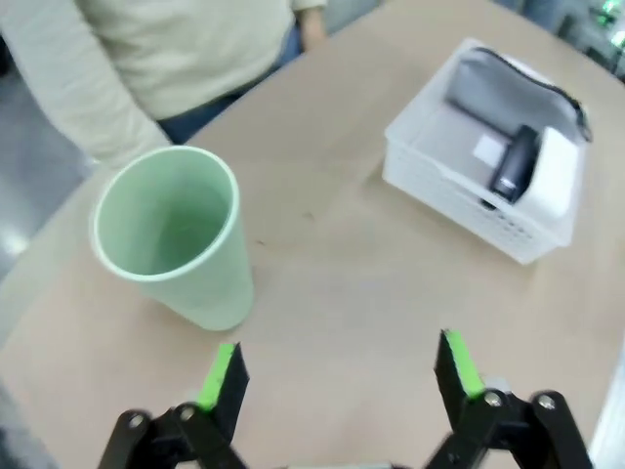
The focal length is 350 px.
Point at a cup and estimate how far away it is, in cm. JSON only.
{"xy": [168, 229], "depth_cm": 24.9}
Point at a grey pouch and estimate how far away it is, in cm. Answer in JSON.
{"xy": [489, 88], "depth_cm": 40.4}
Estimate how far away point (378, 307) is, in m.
0.324
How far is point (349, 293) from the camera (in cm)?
33.0
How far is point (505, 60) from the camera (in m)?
0.372
